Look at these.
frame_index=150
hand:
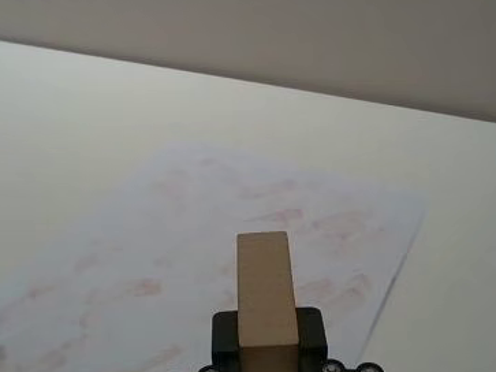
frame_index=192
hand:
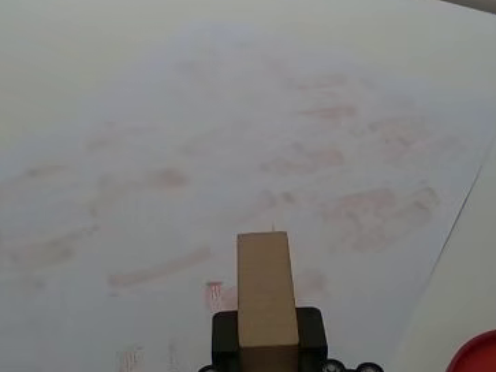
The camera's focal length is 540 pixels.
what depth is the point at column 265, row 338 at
about 0.165 m
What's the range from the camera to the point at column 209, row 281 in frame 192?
about 0.225 m
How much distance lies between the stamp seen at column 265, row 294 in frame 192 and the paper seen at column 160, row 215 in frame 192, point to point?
about 0.091 m
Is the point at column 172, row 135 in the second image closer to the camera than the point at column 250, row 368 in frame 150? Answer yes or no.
no
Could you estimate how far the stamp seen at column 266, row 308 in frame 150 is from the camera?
about 0.171 m
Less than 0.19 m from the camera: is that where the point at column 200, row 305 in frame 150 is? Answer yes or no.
no
